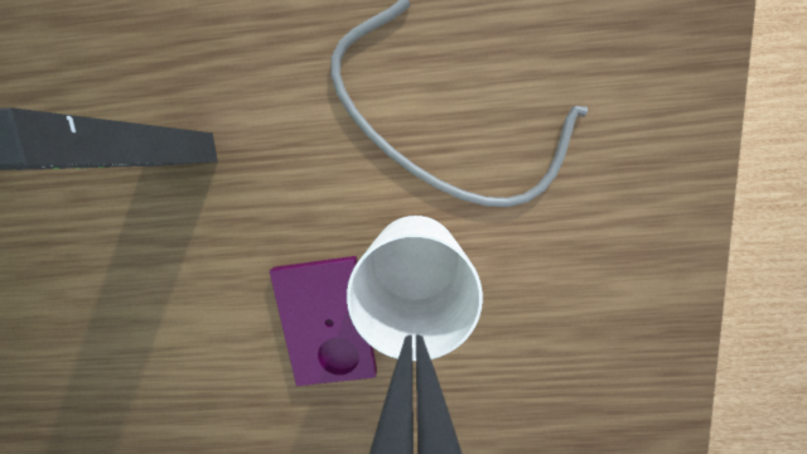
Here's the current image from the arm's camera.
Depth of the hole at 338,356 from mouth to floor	0.8 centimetres
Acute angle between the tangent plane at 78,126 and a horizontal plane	90 degrees
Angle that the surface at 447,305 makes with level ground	87 degrees
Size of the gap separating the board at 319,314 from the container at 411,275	1.1 centimetres
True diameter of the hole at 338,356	3.1 centimetres
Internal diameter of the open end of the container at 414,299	6.5 centimetres
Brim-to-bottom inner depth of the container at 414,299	6.7 centimetres
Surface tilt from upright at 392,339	3 degrees
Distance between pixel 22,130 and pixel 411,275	19.5 centimetres
